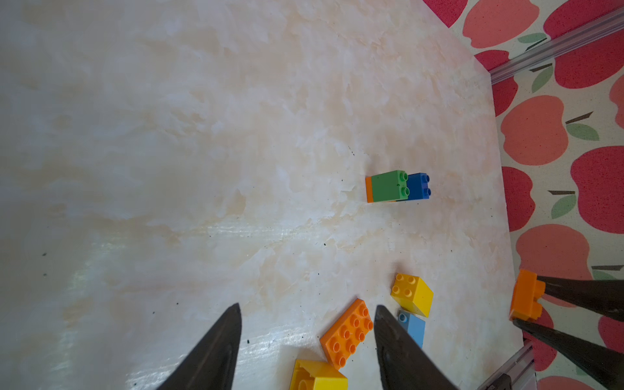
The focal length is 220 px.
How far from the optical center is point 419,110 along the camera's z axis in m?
0.394

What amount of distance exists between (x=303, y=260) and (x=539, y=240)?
73.1cm

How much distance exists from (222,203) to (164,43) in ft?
0.422

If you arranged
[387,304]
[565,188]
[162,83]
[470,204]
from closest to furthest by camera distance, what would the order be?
[162,83] → [387,304] → [470,204] → [565,188]

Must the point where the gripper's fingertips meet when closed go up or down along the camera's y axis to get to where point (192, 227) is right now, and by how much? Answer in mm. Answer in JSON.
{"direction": "up", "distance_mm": 24}

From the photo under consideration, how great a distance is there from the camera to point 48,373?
0.121m

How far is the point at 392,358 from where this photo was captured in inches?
3.04

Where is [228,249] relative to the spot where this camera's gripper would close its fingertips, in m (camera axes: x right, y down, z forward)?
(-0.066, -0.005, 0.087)

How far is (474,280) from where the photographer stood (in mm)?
435

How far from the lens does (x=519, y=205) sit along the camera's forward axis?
2.064 ft

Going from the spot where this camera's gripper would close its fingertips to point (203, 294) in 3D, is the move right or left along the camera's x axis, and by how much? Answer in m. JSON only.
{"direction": "left", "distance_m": 0.081}

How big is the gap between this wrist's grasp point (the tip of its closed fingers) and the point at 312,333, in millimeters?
147

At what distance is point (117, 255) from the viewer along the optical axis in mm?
143

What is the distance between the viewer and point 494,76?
0.693m

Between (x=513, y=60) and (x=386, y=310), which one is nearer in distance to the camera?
(x=386, y=310)

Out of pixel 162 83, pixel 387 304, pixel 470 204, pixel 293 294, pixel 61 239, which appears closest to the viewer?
pixel 61 239

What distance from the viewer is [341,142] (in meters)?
0.273

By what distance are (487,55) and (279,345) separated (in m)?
0.881

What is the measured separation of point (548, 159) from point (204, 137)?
847mm

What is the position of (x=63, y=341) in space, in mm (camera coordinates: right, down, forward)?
(-141, 81, 126)

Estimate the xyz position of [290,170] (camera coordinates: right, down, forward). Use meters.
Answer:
(-0.018, -0.020, 0.225)

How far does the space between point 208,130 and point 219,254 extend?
98 mm

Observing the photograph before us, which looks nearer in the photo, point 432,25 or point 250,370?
point 250,370

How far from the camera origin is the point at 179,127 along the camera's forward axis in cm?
17.3

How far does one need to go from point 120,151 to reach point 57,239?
60 millimetres

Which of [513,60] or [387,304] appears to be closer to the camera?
[387,304]

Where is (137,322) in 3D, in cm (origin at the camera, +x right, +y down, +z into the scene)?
(-11.3, 8.2, 14.5)
